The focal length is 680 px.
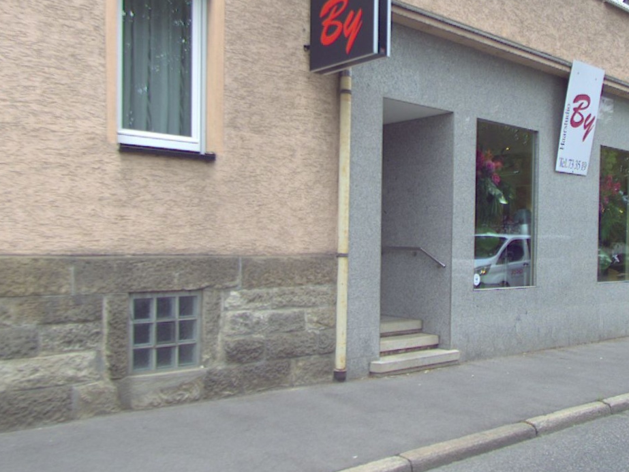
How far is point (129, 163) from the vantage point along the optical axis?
218 inches

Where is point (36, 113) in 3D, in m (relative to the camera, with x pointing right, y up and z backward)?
(-2.07, 0.87, -5.08)

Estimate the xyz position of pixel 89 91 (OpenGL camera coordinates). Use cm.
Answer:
(-176, 108, -535)

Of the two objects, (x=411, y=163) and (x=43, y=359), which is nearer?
(x=43, y=359)

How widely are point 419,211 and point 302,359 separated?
2.82 meters

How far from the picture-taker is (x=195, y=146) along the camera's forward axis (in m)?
6.14

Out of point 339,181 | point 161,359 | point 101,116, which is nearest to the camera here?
point 101,116

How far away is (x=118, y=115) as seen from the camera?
224 inches

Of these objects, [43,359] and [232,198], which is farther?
[232,198]

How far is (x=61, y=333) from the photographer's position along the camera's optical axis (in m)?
5.14

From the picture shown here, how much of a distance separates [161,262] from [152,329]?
1.75 feet

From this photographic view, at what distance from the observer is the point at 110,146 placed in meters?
5.44

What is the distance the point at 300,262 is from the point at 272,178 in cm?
83

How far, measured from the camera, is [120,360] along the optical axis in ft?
17.8

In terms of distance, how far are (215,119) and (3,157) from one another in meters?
1.83

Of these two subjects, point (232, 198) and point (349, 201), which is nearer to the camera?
point (232, 198)

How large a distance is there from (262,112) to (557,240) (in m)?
5.27

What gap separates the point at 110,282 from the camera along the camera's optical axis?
17.6 ft

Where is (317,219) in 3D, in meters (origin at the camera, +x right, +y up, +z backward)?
(0.02, 0.16, -6.81)

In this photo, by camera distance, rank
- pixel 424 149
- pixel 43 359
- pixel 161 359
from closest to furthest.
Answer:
1. pixel 43 359
2. pixel 161 359
3. pixel 424 149

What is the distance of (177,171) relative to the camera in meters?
5.80

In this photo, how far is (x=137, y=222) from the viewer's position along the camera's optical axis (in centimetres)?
558

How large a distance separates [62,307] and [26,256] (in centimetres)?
45
